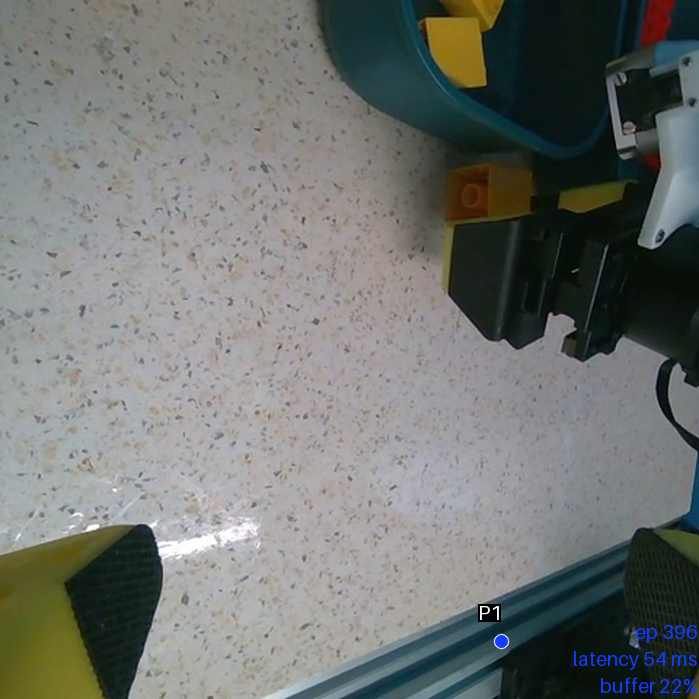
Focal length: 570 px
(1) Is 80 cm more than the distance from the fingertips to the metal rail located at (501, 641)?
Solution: yes
